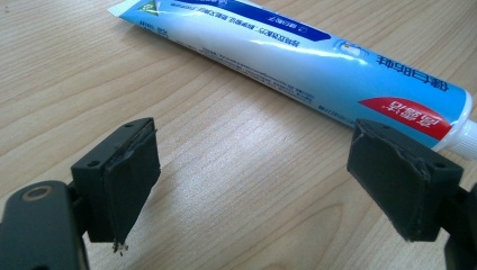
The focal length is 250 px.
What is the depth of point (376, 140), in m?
0.081
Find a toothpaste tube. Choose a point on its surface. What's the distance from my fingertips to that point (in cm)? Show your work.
Where the fingertips would meet: pixel (260, 139), depth ≈ 11.2 cm
Toothpaste tube: pixel (354, 84), depth ≈ 11.4 cm
Ahead = object depth - fingertip depth = 11.4 - 11.2 = 0.2 cm
Right of the fingertips ≈ 4.5 cm
Down from the fingertips ≈ -2.5 cm
Straight-line distance = √(ahead² + right² + down²) = √(0.2² + 4.5² + (-2.5)²) = 5.2 cm
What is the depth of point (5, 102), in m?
0.124
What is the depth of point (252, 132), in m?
0.132
